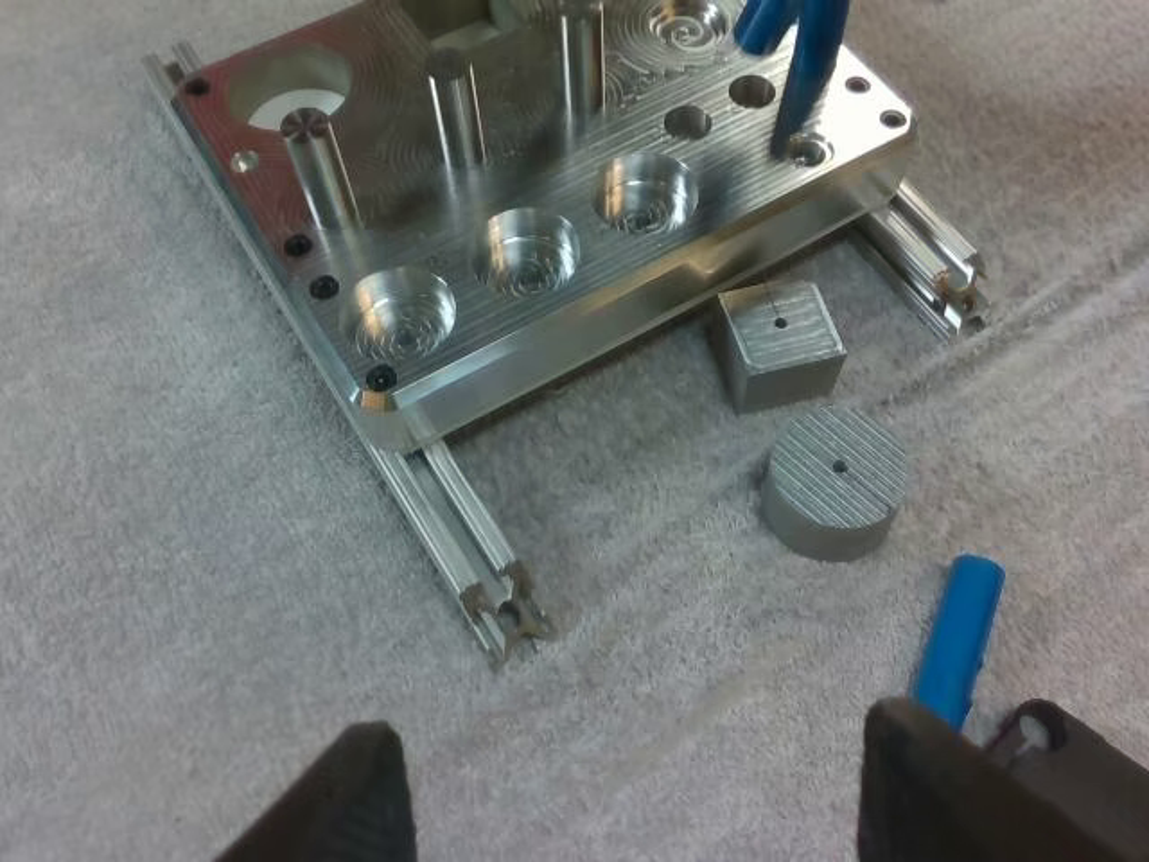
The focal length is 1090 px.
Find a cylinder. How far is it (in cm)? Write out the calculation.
Pixel: (309, 135)
Edge pixels: (300, 110), (338, 226)
Apparent size = √((338 - 300)² + (226 - 110)²) = 122 px
Physical size ≈ 4.4 cm
Distance = focal length · physical size / apparent size = 1090 · 4.4 / 122 = 39.3 cm
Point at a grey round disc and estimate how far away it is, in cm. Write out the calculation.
Pixel: (835, 474)
Edge pixels: (799, 552), (866, 418)
Apparent size = √((866 - 799)² + (552 - 418)²) = 150 px
Physical size ≈ 5.4 cm
Distance = focal length · physical size / apparent size = 1090 · 5.4 / 150 = 39.2 cm
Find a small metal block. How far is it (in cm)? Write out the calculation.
Pixel: (780, 349)
Edge pixels: (766, 284), (792, 400)
Apparent size = √((792 - 766)² + (400 - 284)²) = 119 px
Physical size ≈ 4.6 cm
Distance = focal length · physical size / apparent size = 1090 · 4.6 / 119 = 42.1 cm
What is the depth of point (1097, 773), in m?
0.35
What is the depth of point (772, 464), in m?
0.39
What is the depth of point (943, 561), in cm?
39.8
